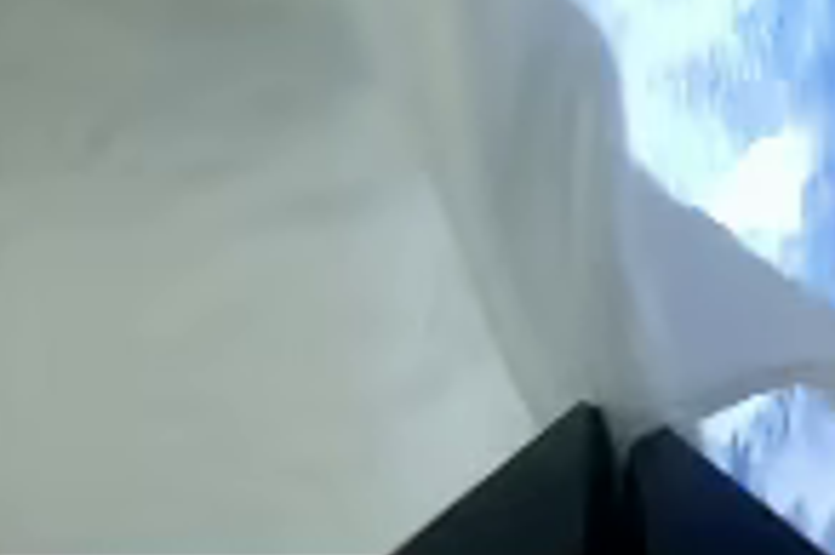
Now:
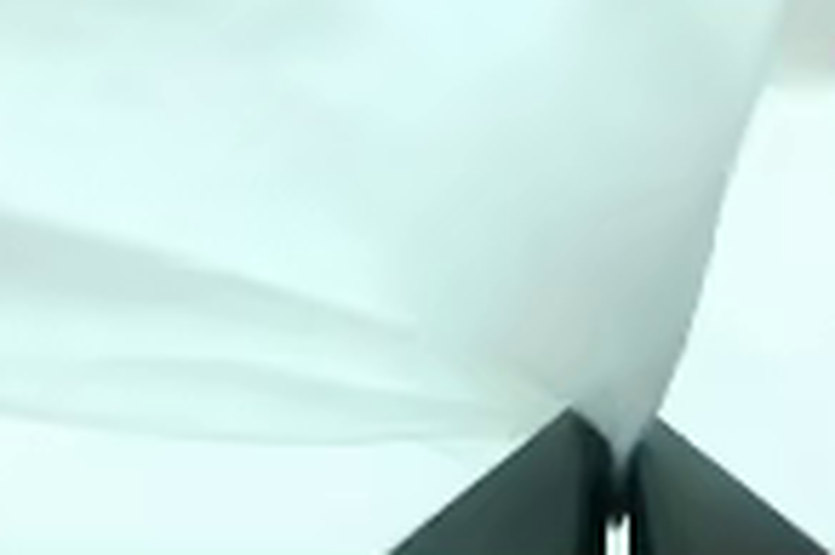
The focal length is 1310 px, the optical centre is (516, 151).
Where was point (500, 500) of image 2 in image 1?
on the gripper
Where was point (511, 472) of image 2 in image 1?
on the gripper
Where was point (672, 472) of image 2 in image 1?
on the gripper
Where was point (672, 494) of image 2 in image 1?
on the gripper
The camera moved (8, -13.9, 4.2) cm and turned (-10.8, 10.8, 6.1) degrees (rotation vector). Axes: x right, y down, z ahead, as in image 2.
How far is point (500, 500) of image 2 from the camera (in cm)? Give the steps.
In image 1: it moves with the camera, so can't triangulate
Estimated depth ≈ 15.1 cm
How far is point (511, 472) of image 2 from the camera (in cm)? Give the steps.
In image 1: it moves with the camera, so can't triangulate
Estimated depth ≈ 16.2 cm
